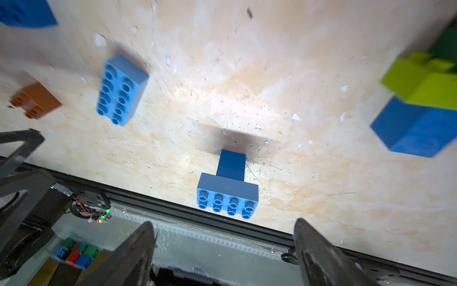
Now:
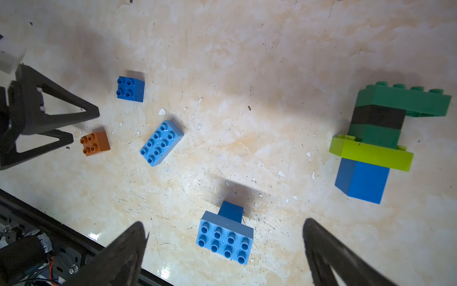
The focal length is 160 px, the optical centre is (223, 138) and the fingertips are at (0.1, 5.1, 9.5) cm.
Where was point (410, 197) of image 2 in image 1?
out of view
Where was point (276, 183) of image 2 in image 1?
[288, 128]
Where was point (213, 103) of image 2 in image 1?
[180, 11]
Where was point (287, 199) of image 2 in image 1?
[300, 144]
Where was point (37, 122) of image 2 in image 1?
out of view
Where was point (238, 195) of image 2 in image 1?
[238, 144]
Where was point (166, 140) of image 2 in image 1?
[124, 93]
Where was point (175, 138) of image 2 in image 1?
[135, 87]
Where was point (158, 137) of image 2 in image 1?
[110, 90]
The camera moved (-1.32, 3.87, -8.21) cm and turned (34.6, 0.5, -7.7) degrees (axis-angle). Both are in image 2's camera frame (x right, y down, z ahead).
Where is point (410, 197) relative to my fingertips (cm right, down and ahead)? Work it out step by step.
Match in image 1: out of view, so can't triangulate
Depth ≈ 19.4 cm
Right of the camera ≈ 22.8 cm
Down from the camera ≈ 6.8 cm
Offset = (right, down, depth) - fingertips = (22.8, 6.8, 19.4) - (0.1, 5.1, 9.5) = (22.7, 1.7, 9.9) cm
Is that point where the fingertips would close? no
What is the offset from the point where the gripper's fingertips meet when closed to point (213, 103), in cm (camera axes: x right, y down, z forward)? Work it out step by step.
Match in image 1: (180, 11)
Lens distortion: small
Without the rotation = (180, 11) rotated by (-34.6, -0.5, 7.7) degrees = (196, 124)
Parallax in y = 124 - 103 = 21 px
Pixels from centre = 124 - 138 = -14 px
Depth = (focal length · move down - pixels from centre · move ahead) / parallax = (160 · 3.87 - (-14) · (-8.21)) / 21 = (619.2 - 114.94) / 21 = 504.26 / 21 = 24.0 cm
Right of the camera ≈ -1.4 cm
Down from the camera ≈ -4.8 cm
Offset = (right, down, depth) - fingertips = (-1.4, -4.8, 24.0) - (0.1, 5.1, 9.5) = (-1.5, -9.9, 14.5) cm
Is that point where the fingertips would close? no
